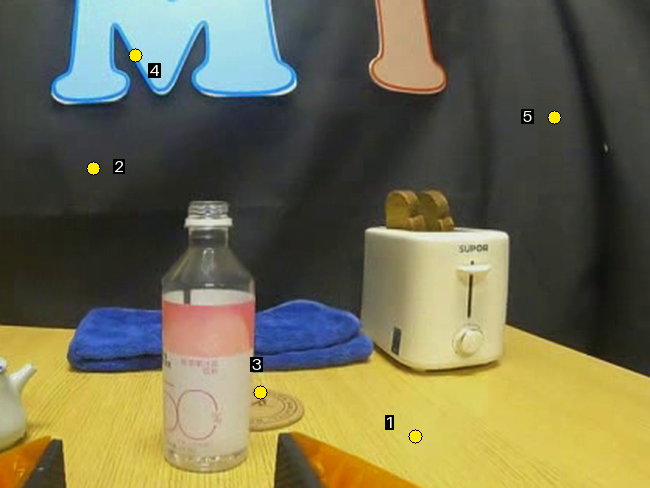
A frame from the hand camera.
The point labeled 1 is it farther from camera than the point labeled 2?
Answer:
No
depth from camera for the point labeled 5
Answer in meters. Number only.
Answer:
0.860
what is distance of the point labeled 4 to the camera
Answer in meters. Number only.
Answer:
0.621
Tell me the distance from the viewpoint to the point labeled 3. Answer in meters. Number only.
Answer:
0.446
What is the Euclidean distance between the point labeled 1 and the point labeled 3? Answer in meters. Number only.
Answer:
0.157
